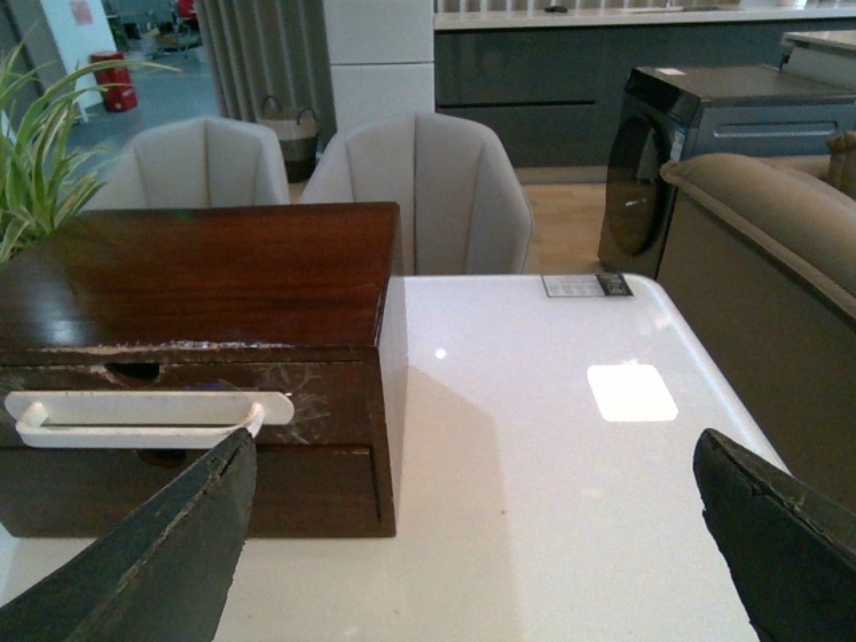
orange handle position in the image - not in this picture
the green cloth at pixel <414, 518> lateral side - green cloth not visible
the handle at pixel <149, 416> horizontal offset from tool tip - left by 21.0 centimeters
